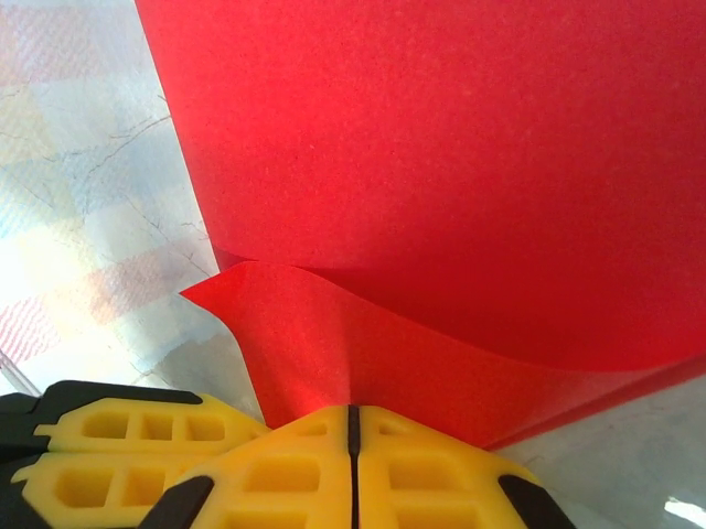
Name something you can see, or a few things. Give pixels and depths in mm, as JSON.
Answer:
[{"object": "paper", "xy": [442, 164], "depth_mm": 59}]

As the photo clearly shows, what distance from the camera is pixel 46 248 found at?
0.203 metres

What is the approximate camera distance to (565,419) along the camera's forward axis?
6.2cm

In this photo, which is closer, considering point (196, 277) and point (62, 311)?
point (196, 277)

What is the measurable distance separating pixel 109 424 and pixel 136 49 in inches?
3.62

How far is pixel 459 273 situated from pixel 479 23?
3.3 cm

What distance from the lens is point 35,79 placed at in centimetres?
13.4

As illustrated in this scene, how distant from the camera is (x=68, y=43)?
0.366ft

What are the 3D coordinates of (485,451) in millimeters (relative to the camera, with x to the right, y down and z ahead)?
(22, 30, 70)

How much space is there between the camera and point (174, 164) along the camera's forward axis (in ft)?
0.336

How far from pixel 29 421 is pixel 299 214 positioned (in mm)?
84

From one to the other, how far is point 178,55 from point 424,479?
0.089m

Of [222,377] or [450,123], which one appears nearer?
[450,123]

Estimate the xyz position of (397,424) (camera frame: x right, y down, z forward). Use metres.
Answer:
(0.009, 0.029, 0.079)

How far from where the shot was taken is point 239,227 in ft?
0.309

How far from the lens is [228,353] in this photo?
0.124 m

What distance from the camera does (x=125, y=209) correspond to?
13.0 centimetres

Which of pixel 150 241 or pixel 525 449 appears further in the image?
pixel 150 241
